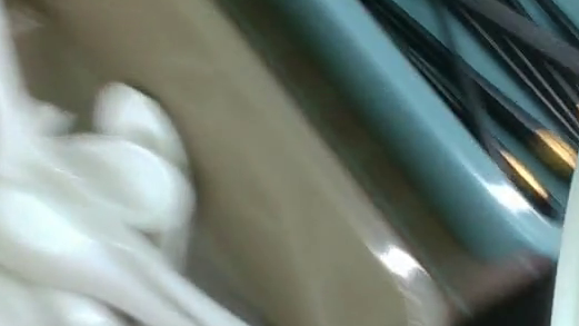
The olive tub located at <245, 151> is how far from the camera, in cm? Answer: 46.7 cm.
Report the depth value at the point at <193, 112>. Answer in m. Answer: 0.485 m.
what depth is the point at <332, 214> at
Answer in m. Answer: 0.435 m.
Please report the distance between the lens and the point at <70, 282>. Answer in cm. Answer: 43.2 cm.
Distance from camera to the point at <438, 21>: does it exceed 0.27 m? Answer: Yes.
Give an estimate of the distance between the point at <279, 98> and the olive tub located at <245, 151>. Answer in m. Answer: 0.033 m.
